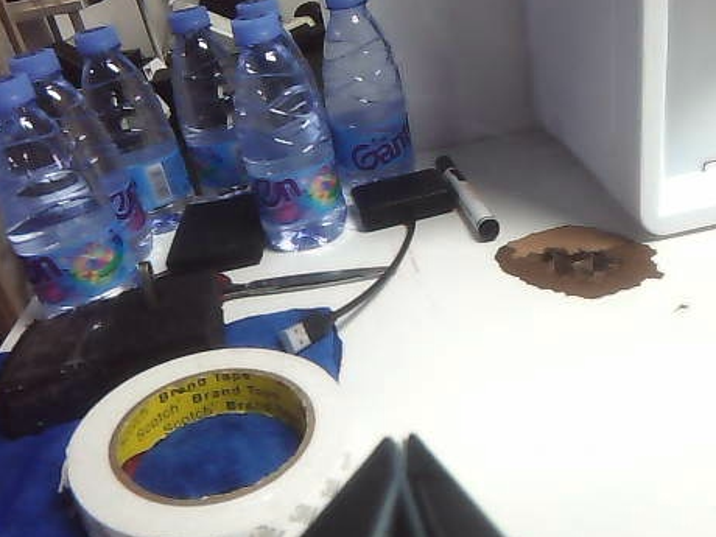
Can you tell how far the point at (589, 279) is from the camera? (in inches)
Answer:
The point at (589, 279) sits about 16.7 inches away.
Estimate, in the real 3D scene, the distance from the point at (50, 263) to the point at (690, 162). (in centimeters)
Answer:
About 43.2 centimeters, straight-line.
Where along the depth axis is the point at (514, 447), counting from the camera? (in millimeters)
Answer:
Around 324 millimeters.
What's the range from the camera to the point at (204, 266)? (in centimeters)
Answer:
53.7 centimeters or so.
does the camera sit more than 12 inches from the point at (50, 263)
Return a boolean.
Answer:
true
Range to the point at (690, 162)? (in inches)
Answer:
Maybe 18.6 inches.
